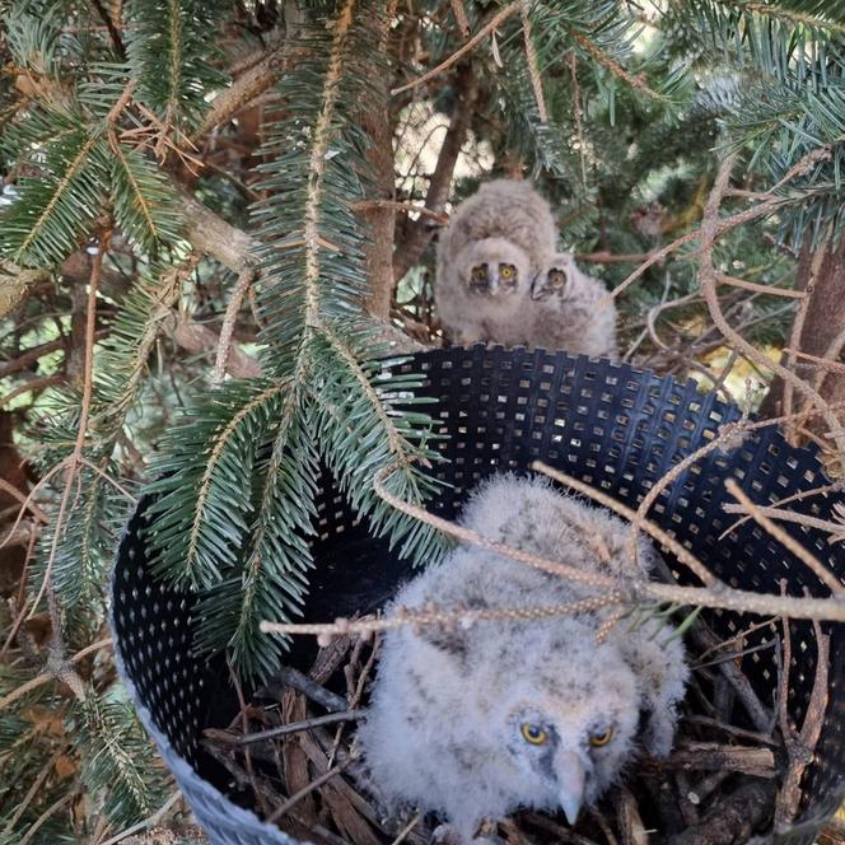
1. I'm wondering how far the twig seen at (437, 617) is from the nest inside basket seen at (650, 801).
24.3 cm
2. What is the direct line distance between pixel (334, 512) and pixel (398, 423)?
18.1 cm
3. Of the nest inside basket seen at (650, 801) and the twig seen at (437, 617), which has the smaller depth?
The twig
4. distance from camera to pixel (448, 673)?
62.3 cm
5. How do pixel (334, 512) and pixel (398, 423) compare, which is closer to the camera?
Pixel (398, 423)
6. Is pixel (435, 362) less than 30 cm away from where the picture was taken? Reply YES or NO.
NO
7. If I drew a straight line from pixel (448, 673) to pixel (435, 362), how long would it be?
19.0 cm
